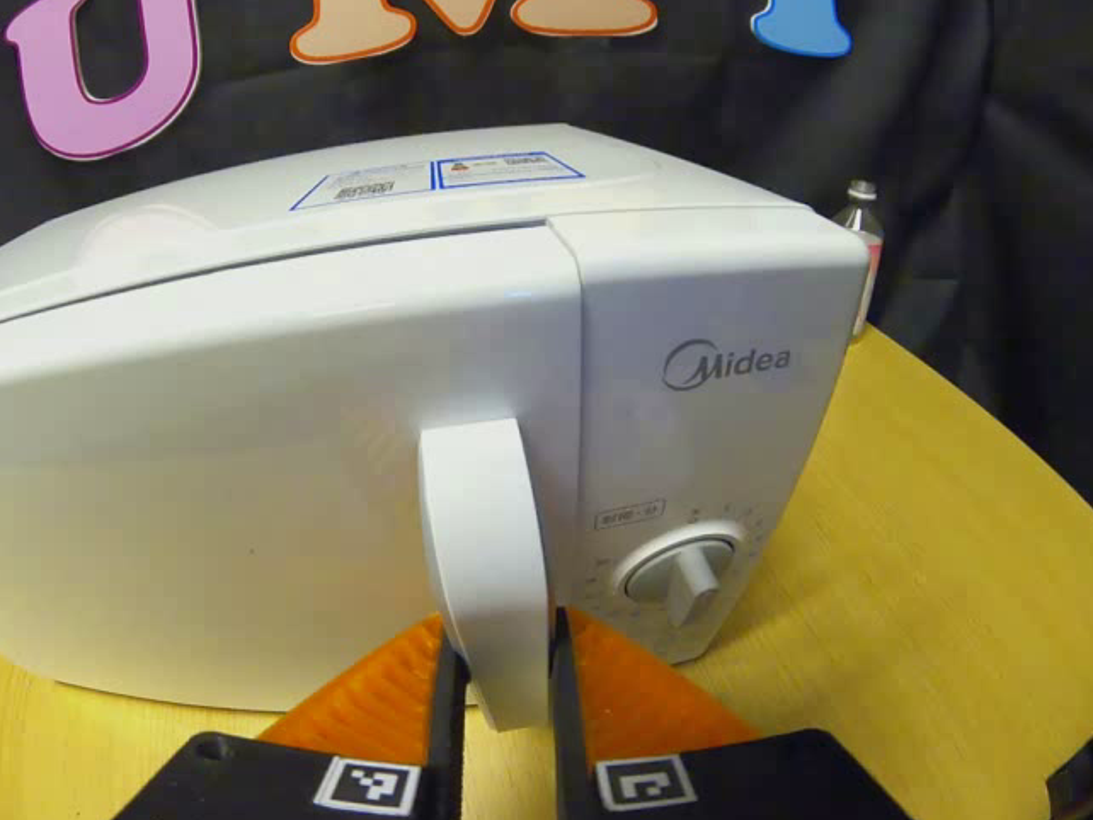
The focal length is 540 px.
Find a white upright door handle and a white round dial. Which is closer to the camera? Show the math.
White upright door handle: at (487, 567), depth ≈ 9.6 cm
White round dial: at (683, 575), depth ≈ 14.5 cm
Depths: 9.6 < 14.5
Closer to the camera: white upright door handle
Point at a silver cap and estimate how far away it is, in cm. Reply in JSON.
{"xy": [864, 193], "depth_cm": 39.8}
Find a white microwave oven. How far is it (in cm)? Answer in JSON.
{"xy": [300, 448], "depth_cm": 10.6}
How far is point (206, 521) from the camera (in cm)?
11.6
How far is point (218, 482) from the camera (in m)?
0.109
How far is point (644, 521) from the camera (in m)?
0.139
